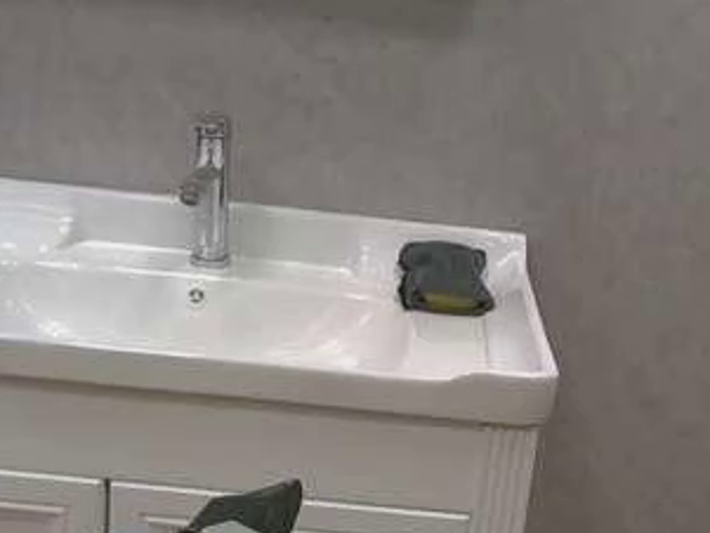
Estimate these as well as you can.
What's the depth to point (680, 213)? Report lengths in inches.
45.0 in

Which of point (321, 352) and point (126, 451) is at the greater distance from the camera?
point (321, 352)

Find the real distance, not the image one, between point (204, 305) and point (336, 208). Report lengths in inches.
8.4 in

